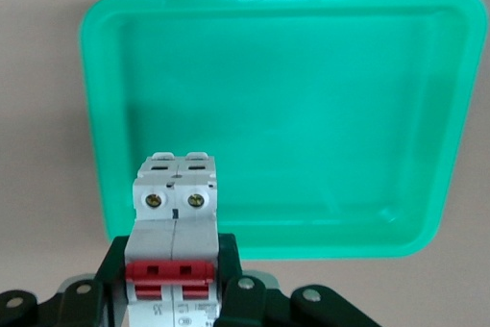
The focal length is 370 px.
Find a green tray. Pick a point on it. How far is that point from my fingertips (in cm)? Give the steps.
Where the fingertips would meet: at (173, 254), depth ≈ 16.4 cm
Green tray: at (325, 97), depth ≈ 34.9 cm
Ahead = object depth - fingertip depth = 34.9 - 16.4 = 18.5 cm
Right of the fingertips ≈ 13.0 cm
Down from the fingertips ≈ -8.0 cm
Distance = √(ahead² + right² + down²) = √(18.5² + 13.0² + (-8.0)²) = 24.0 cm
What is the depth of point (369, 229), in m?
0.387
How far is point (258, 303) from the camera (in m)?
0.106
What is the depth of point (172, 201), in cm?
15.6
